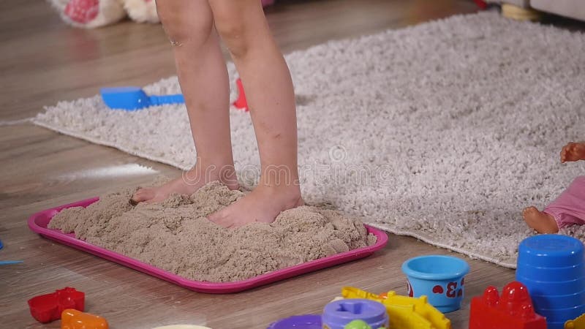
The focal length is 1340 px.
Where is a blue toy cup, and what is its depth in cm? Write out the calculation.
Location: (437, 280)
Endpoints: (403, 263), (463, 294)
Size in pixels = sqrt((463 - 403)^2 + (294 - 263)^2) = 68 px
True size ≈ 7.8 cm
Distance from the camera = focal length * true size / size in pixels = 1340 * 7.8 / 68 = 153.7 cm
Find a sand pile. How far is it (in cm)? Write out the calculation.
Location: (209, 241)
Endpoints: (49, 224), (371, 243)
Size in pixels = sqrt((371 - 49)^2 + (243 - 224)^2) = 323 px
True size ≈ 41.3 cm
Distance from the camera = focal length * true size / size in pixels = 1340 * 41.3 / 323 = 171.3 cm
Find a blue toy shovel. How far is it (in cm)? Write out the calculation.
Location: (135, 98)
Endpoints: (102, 96), (184, 101)
Size in pixels = sqrt((184 - 102)^2 + (101 - 96)^2) = 82 px
True size ≈ 14.9 cm
Distance from the camera = focal length * true size / size in pixels = 1340 * 14.9 / 82 = 243.5 cm
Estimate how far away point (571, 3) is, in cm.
277.8
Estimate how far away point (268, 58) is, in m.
1.69
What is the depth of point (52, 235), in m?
1.80
